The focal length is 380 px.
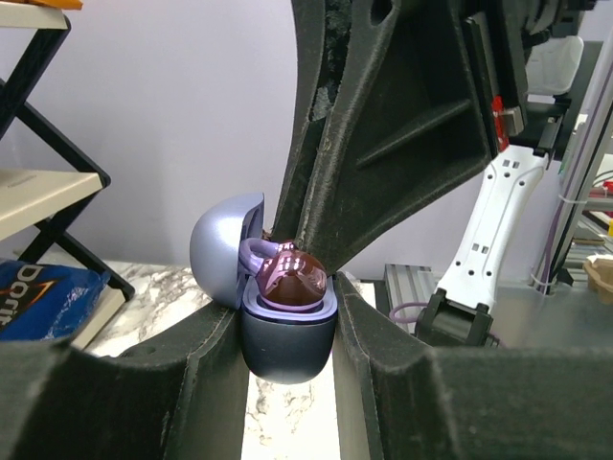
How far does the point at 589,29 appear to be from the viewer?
54.9 centimetres

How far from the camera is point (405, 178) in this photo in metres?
0.127

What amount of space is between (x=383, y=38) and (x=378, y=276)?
2.288 ft

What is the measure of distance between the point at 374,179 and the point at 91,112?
28.23 inches

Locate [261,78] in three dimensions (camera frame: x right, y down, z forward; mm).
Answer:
(-80, -260, 621)

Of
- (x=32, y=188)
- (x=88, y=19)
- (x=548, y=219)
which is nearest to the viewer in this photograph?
(x=32, y=188)

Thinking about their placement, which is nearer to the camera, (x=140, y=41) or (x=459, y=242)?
(x=140, y=41)

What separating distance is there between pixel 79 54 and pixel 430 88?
2.305 ft

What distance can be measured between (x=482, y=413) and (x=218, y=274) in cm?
7.4

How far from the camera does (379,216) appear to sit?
12.3cm

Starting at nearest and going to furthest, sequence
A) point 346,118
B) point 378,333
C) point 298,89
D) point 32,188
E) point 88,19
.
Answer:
point 378,333 < point 346,118 < point 298,89 < point 32,188 < point 88,19

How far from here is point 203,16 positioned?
1.920 feet

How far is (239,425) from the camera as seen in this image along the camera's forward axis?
0.105m

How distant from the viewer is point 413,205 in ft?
0.410

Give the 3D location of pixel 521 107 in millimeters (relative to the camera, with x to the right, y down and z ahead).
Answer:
(77, -46, 134)

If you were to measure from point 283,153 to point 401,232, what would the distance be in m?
0.273

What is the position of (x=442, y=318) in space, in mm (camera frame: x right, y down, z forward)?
(153, 96, 426)

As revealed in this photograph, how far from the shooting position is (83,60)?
62.9 cm

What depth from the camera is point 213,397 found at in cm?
7.5

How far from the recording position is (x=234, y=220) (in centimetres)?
9.8

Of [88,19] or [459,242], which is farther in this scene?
[459,242]

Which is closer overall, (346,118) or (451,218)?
(346,118)

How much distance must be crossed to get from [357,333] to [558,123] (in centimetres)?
43.4
